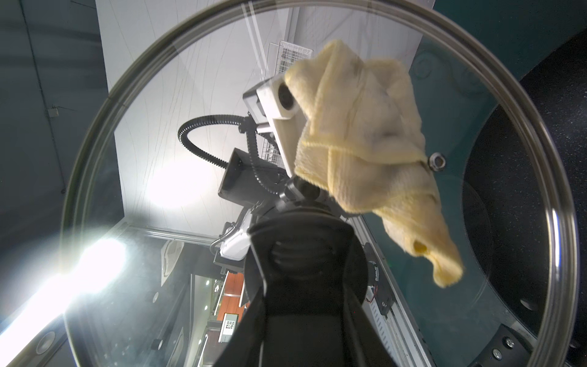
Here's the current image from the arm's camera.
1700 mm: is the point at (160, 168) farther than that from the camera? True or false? false
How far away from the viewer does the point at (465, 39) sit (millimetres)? 118 mm
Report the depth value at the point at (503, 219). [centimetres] 28.5 cm
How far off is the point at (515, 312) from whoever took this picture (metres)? 0.230 m
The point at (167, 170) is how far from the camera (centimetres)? 77.1 cm
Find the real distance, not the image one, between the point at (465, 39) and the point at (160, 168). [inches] 35.0 in
